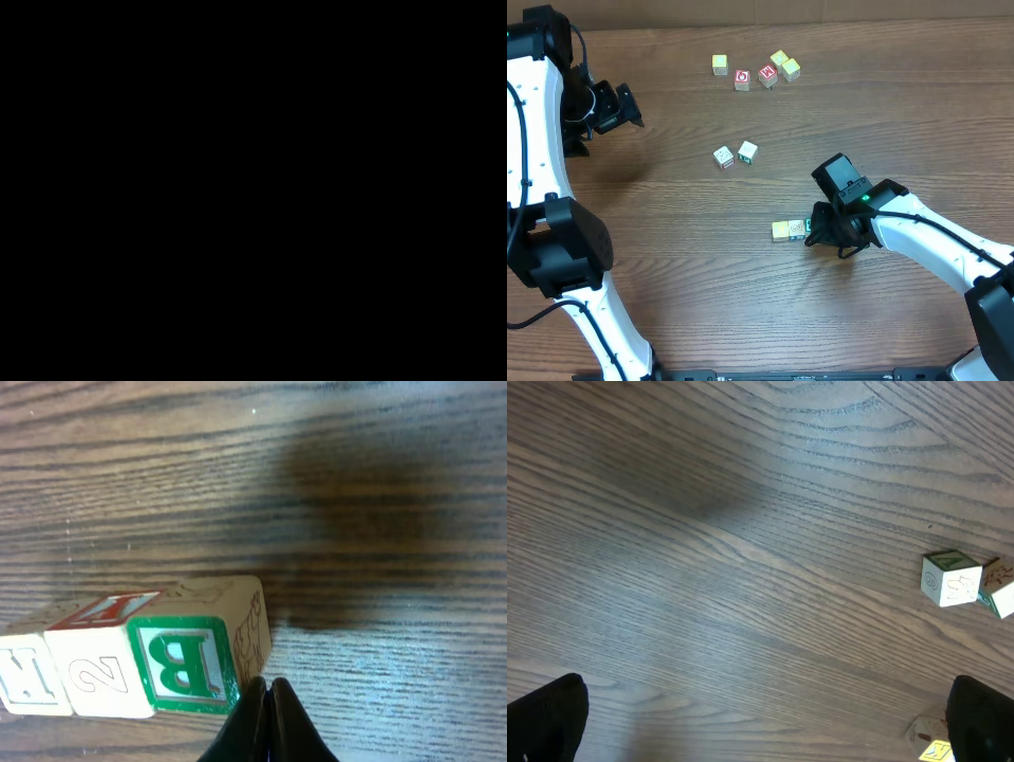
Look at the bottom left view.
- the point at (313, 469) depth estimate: 9.5 cm.
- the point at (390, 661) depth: 10.6 cm.
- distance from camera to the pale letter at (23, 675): 11.1 cm.
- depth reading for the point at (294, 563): 10.5 cm.
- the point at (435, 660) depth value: 10.1 cm.
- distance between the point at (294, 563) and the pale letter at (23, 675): 9.3 cm.
